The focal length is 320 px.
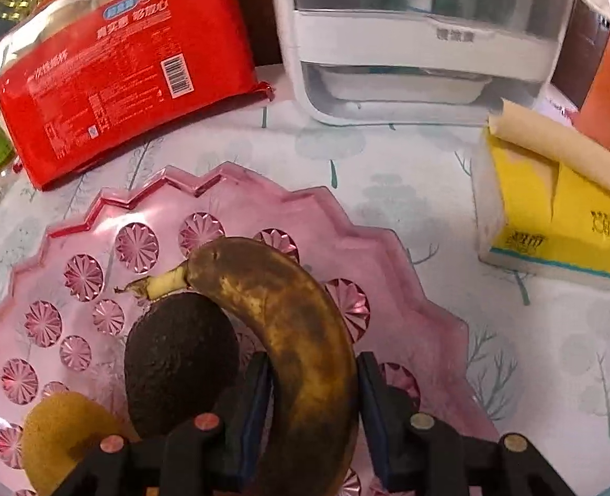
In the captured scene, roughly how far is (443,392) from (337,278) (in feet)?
0.215

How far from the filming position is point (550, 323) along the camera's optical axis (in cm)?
16.2

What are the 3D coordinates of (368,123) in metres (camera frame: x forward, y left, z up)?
(0.278, -0.058, 0.116)

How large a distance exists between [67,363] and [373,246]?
0.193 meters

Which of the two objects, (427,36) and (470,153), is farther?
(470,153)

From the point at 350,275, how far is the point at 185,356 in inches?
3.07

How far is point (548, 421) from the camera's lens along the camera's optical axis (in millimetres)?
128

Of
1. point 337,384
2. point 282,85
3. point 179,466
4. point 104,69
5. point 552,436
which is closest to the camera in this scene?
point 179,466

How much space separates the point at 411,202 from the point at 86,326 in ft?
0.781

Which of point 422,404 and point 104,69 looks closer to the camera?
point 422,404

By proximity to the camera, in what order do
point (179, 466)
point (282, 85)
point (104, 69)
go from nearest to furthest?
point (179, 466), point (104, 69), point (282, 85)

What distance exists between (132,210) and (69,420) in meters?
0.118

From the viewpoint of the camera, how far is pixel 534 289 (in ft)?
0.578

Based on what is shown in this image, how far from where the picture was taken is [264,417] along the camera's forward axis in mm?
91

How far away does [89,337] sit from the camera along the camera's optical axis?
0.162 m

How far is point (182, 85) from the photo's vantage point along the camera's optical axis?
268mm

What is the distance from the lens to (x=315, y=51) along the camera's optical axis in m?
0.204

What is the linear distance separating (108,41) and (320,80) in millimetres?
210

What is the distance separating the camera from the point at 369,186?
237 millimetres

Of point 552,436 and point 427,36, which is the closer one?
point 552,436

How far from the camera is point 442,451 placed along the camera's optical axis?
6.0 centimetres

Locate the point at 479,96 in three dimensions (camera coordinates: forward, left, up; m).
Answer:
(0.254, -0.168, 0.153)

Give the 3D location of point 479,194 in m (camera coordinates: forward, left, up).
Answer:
(0.205, -0.126, 0.041)
